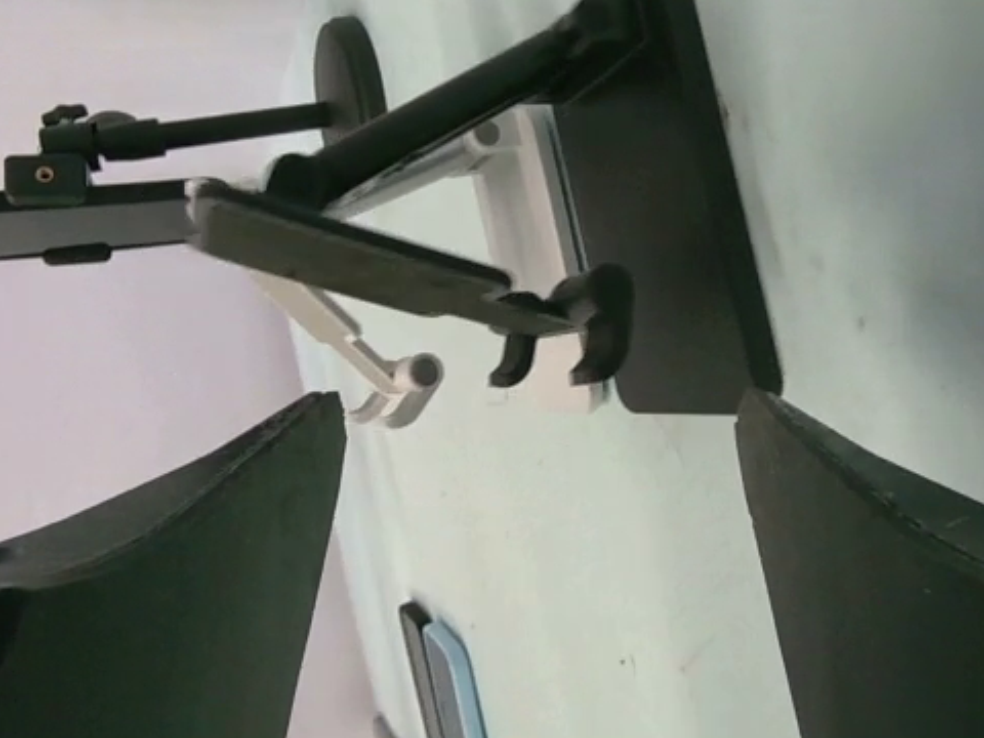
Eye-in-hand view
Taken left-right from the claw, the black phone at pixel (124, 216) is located 224 millimetres to the left.
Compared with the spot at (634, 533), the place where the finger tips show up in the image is higher.
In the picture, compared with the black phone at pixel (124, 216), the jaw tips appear lower.
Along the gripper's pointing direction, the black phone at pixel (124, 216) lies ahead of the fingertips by 227 millimetres.
